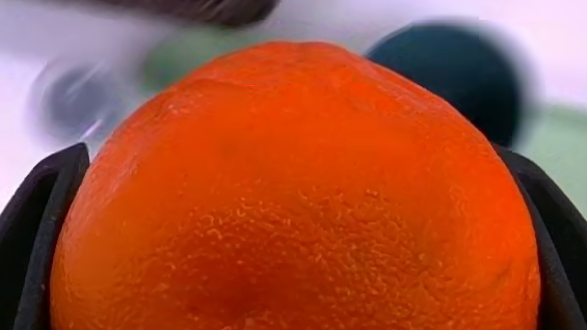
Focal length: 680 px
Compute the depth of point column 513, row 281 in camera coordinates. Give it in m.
About 0.085 metres.

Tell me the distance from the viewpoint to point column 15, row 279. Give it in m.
About 0.088 metres.

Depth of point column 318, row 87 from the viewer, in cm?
About 8.7 centimetres.

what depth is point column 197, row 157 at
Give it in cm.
About 7.9 centimetres.

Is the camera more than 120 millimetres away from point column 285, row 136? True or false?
False.

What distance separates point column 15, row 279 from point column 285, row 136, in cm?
About 4.2 centimetres.

